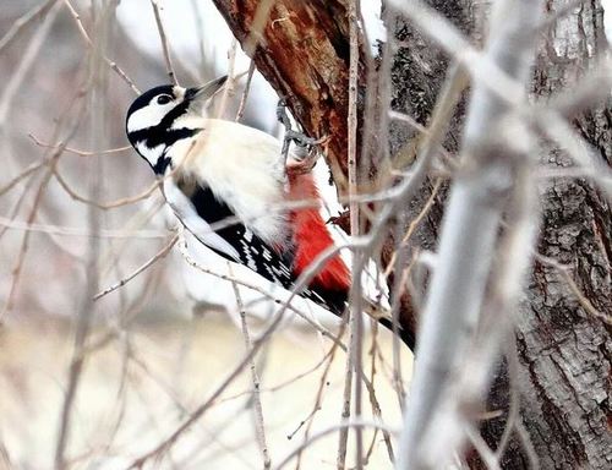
Q: How wide does the hand have to open to take the woodpecker at pixel <236, 189>? No need to be exact. Say it as you would aloud.
A: Seven centimetres
Q: What's the range from the camera to the woodpecker at pixel <236, 189>? No need to be exact. Say it as you would aloud.
A: Ninety-two centimetres
